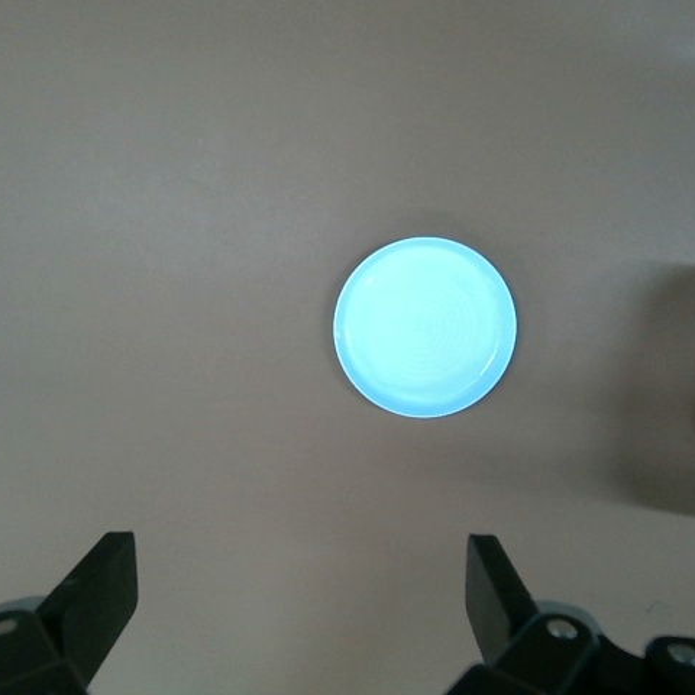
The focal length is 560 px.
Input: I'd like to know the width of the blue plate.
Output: approximately 186 mm
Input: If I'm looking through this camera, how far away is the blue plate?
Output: approximately 587 mm
